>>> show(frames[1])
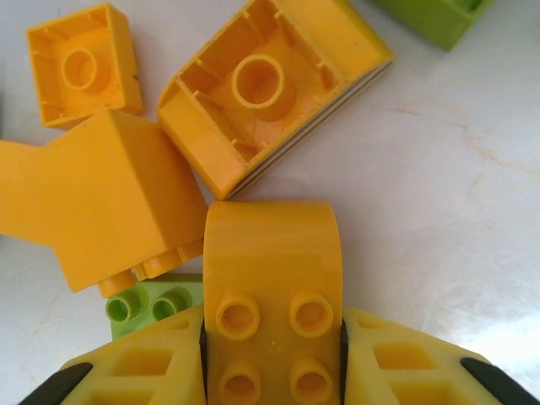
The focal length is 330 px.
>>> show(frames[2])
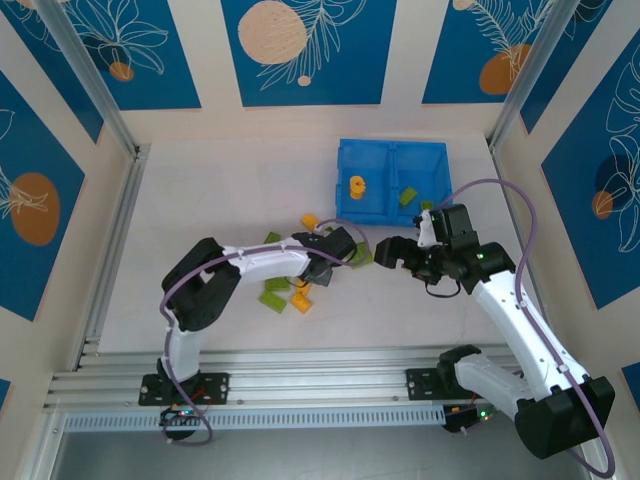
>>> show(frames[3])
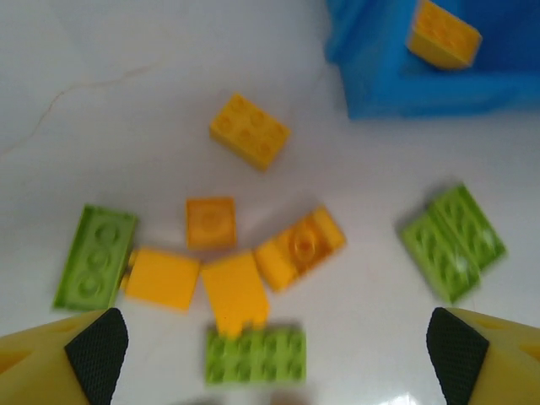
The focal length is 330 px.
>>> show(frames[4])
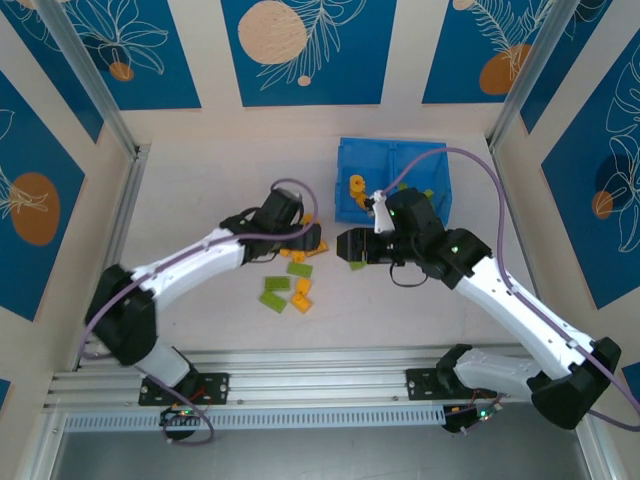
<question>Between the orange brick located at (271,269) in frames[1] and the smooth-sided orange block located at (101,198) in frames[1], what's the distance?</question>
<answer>4.6 centimetres</answer>
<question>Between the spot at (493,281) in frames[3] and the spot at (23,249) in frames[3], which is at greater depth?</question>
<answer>the spot at (493,281) in frames[3]</answer>
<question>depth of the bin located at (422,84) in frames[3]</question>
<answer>21.1 centimetres</answer>
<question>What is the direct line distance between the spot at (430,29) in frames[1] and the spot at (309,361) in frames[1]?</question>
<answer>8.7 centimetres</answer>
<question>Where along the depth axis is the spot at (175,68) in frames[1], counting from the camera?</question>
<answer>10.9 centimetres</answer>
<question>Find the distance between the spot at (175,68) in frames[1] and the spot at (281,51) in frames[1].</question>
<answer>4.0 centimetres</answer>
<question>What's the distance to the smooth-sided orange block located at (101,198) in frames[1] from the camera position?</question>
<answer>8.3 centimetres</answer>
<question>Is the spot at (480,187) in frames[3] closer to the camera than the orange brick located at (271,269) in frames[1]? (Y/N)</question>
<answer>N</answer>
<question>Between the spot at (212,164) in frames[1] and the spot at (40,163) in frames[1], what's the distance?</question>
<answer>4.7 centimetres</answer>
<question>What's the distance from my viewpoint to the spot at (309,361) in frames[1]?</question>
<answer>7.4 centimetres</answer>
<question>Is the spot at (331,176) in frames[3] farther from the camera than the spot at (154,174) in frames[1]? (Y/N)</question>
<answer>Y</answer>
